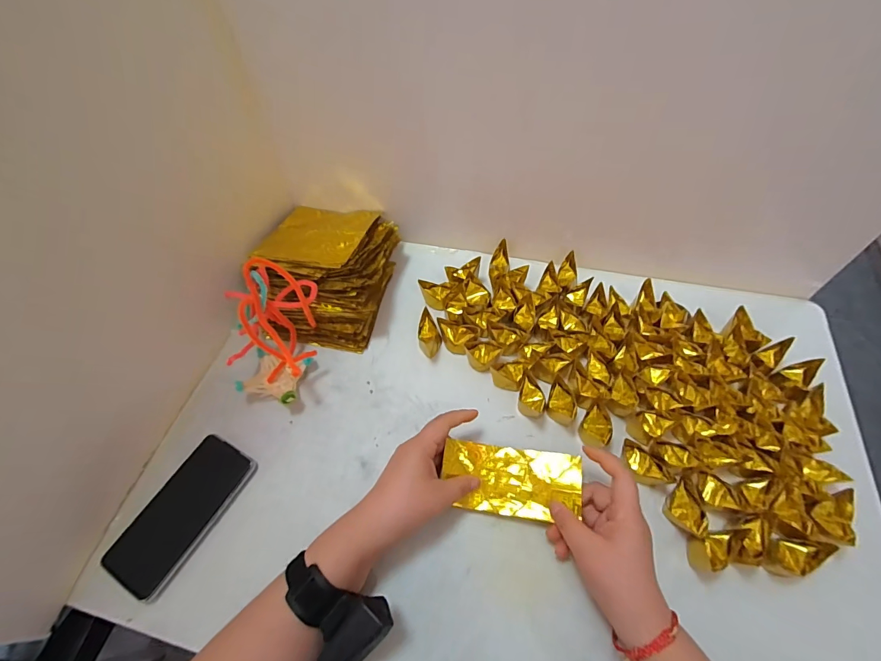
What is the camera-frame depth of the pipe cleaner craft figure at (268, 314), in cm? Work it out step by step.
Edge pixels: (272, 262), (270, 397)
True size across the view ≈ 17.0 cm
Apparent size = √((272 − 270)² + (397 − 262)²) = 135 px
Focal length ≈ 400 px
Distance from the camera = focal length × true size / apparent size = 400 × 17.0 / 135 = 50.4 cm
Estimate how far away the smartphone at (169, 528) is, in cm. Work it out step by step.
Edge pixels: (237, 448), (121, 585)
True size across the view ≈ 19.8 cm
Apparent size = √((237 − 121)² + (585 − 448)²) = 180 px
Distance from the camera = focal length × true size / apparent size = 400 × 19.8 / 180 = 44.0 cm
